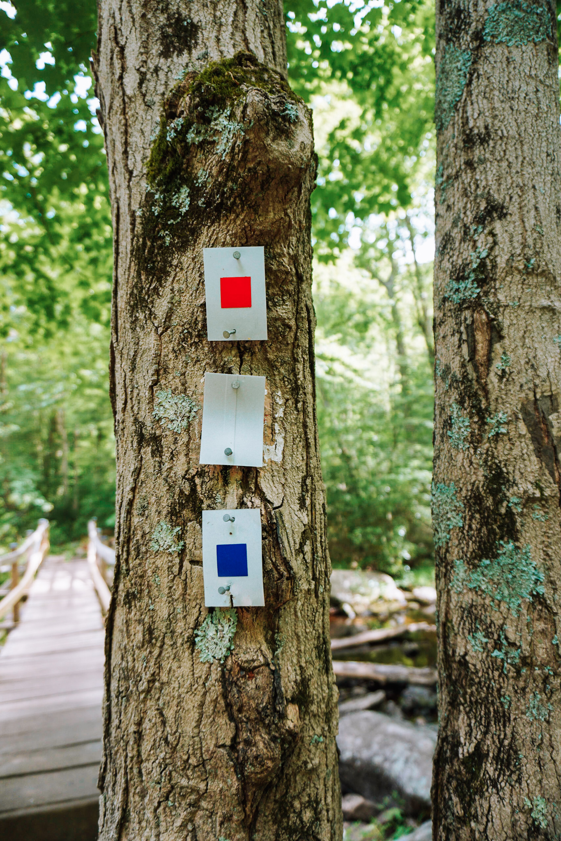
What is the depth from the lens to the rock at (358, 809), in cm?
390.2
